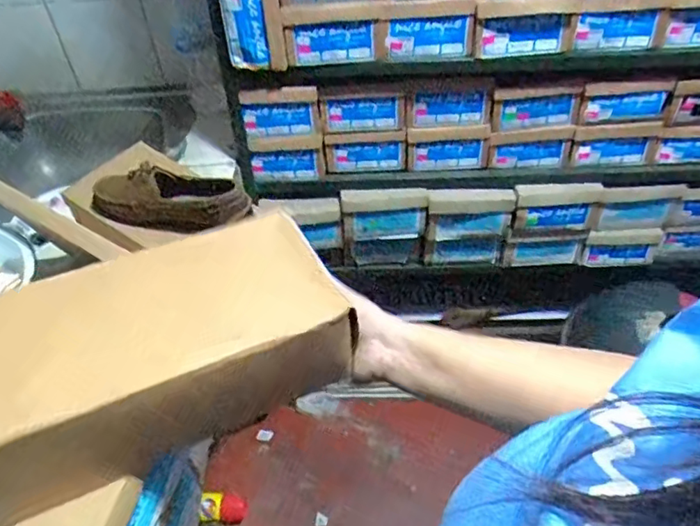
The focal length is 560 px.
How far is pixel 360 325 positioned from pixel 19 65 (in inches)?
48.99

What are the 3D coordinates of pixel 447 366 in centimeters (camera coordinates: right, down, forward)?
(7.9, 8.4, 45.1)

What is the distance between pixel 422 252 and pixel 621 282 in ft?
1.593

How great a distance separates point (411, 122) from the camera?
1.042 metres

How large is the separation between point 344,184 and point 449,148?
21.8 centimetres

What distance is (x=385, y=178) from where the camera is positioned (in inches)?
43.62

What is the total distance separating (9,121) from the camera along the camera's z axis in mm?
1220

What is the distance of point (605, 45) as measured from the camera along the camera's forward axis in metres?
0.944

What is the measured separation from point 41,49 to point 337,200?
2.561ft

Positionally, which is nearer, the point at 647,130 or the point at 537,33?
the point at 537,33

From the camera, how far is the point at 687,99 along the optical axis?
1012 millimetres

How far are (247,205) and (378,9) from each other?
394 mm

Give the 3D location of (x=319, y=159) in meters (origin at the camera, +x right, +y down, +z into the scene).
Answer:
(-0.058, -0.200, 1.073)

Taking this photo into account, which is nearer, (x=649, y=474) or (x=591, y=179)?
(x=649, y=474)

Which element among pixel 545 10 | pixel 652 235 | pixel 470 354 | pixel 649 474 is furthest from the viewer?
pixel 652 235

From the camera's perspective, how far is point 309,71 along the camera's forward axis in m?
0.950

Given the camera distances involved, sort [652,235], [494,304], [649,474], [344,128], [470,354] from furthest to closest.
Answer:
1. [494,304]
2. [652,235]
3. [344,128]
4. [470,354]
5. [649,474]

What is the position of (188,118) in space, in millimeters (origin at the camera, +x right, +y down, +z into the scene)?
(-383, -343, 1321)

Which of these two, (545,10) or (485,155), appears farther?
(485,155)

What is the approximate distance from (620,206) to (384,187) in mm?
488

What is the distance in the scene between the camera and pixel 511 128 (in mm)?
1068

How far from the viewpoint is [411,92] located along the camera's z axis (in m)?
0.997

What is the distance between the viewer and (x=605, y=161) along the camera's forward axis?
110.6cm
